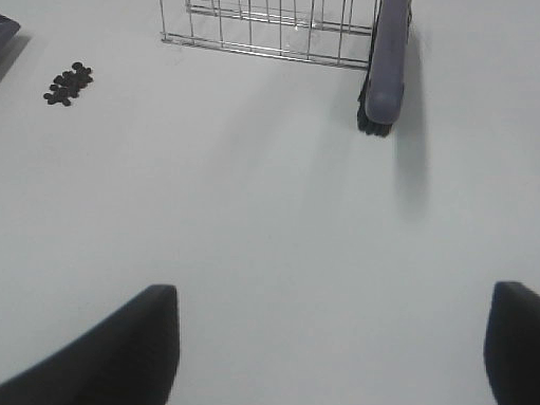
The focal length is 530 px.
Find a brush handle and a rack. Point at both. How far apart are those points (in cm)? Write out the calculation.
Brush handle: at (382, 100), depth ≈ 40.5 cm
Rack: at (295, 34), depth ≈ 70.8 cm
Offset in the image plane ≈ 16.1 cm
Depth offset = 70.8 - 40.5 = 30.3 cm
Distance = sqrt(offset in the image plane^2 + depth offset^2) = sqrt(16.1^2 + 30.3^2) = 34.3 cm
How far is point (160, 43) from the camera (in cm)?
67.2
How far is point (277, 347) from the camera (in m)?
0.393
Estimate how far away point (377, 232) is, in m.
0.476
